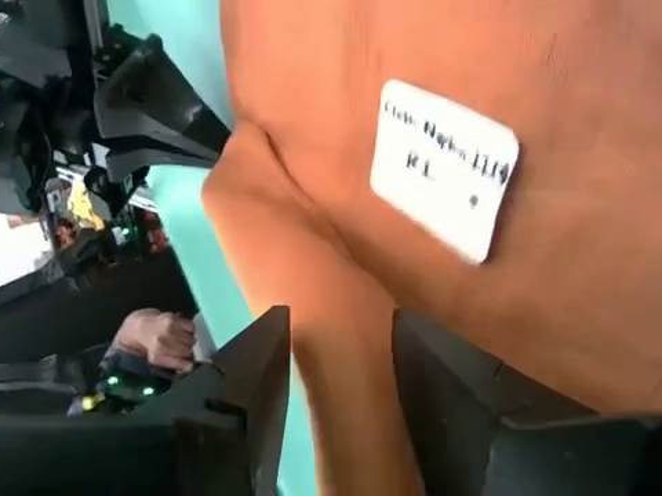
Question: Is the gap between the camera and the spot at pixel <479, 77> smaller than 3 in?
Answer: nope

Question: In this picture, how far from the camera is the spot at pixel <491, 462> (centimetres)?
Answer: It's 6.4 cm away.

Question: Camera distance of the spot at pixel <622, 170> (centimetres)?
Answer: 8.6 cm or so.

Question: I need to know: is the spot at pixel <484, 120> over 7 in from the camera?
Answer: nope

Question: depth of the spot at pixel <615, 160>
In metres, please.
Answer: Close to 0.086 m.

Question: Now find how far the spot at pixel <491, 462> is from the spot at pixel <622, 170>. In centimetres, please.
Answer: roughly 5.8 cm

